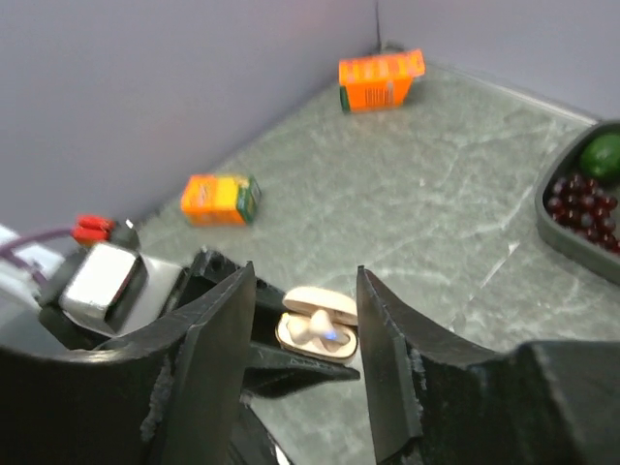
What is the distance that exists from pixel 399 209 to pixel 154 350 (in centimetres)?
58.1

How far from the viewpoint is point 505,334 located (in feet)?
1.592

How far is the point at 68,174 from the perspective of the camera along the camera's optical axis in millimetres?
594

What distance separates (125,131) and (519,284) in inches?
25.41

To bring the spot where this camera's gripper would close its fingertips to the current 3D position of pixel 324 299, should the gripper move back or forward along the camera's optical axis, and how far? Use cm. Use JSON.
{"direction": "forward", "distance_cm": 9.0}

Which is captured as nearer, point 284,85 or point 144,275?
point 144,275

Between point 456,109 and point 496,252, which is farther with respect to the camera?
point 456,109

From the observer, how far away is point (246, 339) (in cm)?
13.4

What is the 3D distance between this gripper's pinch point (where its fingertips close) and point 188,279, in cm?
12.9

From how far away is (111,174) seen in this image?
0.642 meters

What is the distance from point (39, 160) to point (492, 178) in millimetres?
704

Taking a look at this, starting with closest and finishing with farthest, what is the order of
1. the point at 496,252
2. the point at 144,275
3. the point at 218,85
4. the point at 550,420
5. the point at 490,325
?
the point at 550,420
the point at 144,275
the point at 490,325
the point at 496,252
the point at 218,85

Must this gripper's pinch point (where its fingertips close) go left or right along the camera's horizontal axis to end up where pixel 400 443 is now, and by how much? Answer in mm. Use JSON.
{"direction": "right", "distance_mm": 21}

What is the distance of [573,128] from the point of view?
66.1 centimetres

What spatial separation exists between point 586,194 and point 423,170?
24.1cm

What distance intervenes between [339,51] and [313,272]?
0.546 m

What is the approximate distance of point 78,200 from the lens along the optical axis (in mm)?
627

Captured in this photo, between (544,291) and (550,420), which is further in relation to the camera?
(544,291)

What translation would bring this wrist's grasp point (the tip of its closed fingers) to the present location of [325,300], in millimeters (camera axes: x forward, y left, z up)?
(89, -11, -26)

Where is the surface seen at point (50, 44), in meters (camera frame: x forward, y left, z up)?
(0.492, 0.348, 0.243)

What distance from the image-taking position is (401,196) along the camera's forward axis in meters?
0.639

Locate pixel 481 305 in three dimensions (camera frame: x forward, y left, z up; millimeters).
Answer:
(512, -223, -102)

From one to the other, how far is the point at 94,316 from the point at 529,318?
0.496 m

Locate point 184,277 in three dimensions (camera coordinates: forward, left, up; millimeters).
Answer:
(264, 92, -33)

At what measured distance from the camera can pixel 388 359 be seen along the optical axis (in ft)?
0.261

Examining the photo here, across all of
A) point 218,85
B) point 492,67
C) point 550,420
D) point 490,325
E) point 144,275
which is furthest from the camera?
point 492,67

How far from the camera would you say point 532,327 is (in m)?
0.485
